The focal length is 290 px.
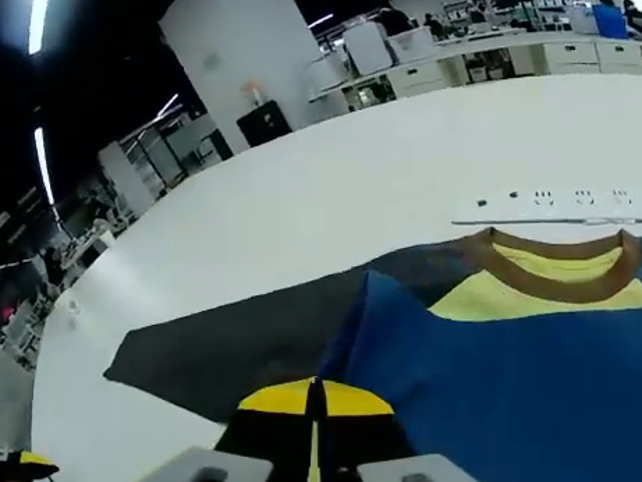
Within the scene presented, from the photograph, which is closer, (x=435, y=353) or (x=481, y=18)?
(x=435, y=353)

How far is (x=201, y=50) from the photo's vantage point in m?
2.32

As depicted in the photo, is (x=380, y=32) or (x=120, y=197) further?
(x=120, y=197)

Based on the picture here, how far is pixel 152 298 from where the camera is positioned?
417 mm

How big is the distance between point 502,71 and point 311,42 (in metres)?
2.75

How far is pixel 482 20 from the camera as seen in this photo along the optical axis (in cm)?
340.5

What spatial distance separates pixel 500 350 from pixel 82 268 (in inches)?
222.95

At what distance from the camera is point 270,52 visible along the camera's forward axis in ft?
7.51

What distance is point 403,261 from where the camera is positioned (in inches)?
9.05

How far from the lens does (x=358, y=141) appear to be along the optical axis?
1.790 feet

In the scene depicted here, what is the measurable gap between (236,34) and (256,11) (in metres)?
0.39

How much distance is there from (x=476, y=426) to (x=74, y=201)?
20.741 feet

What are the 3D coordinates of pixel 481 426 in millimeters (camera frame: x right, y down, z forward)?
(78, 90, 105)

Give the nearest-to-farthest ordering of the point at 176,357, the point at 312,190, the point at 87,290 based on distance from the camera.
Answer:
1. the point at 176,357
2. the point at 312,190
3. the point at 87,290

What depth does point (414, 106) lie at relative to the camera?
0.60 metres

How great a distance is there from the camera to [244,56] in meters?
2.22

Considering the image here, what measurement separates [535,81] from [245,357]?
2.398 feet

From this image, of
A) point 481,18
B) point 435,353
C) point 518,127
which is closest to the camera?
point 435,353

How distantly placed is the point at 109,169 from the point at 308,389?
19.979ft

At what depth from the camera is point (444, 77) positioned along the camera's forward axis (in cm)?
169.0

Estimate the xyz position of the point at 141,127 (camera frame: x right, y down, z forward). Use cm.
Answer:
(-350.6, -224.4, 466.4)

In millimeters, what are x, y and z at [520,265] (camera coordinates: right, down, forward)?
(134, 16, 165)
